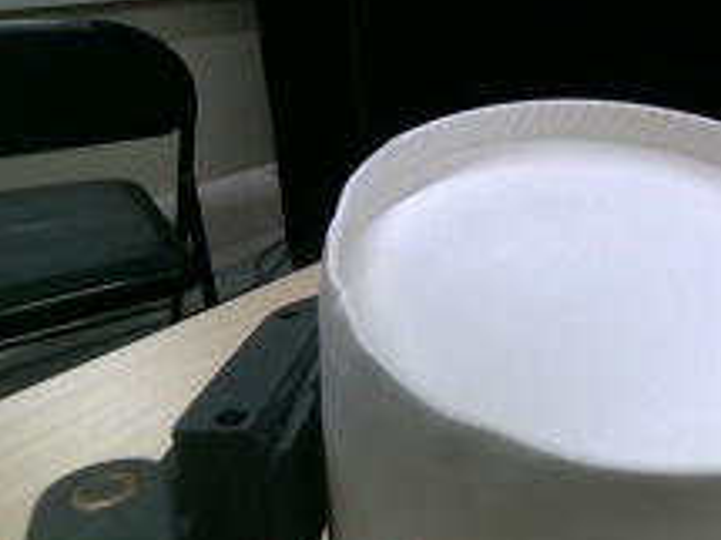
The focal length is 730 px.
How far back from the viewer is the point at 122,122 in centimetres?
103.9

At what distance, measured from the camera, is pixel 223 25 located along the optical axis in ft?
5.420

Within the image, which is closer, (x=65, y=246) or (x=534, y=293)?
(x=534, y=293)

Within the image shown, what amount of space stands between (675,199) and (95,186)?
136.3cm

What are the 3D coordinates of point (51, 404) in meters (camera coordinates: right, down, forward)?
(-0.179, 0.080, 0.467)

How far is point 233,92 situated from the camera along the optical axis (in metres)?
1.736

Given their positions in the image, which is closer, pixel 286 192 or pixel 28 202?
pixel 28 202

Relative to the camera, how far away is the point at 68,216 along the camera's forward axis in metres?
1.244

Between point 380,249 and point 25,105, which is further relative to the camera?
point 25,105

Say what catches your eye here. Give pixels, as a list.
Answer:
- paper cup [622, 447]

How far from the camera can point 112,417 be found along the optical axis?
1.490 ft

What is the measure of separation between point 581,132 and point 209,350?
1.463 feet

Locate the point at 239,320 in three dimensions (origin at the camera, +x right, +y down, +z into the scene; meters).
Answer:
(-0.082, 0.036, 0.541)

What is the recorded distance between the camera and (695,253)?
71mm

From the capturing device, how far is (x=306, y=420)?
81 millimetres

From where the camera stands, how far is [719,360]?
60 millimetres

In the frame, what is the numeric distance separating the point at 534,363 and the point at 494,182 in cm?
2.7
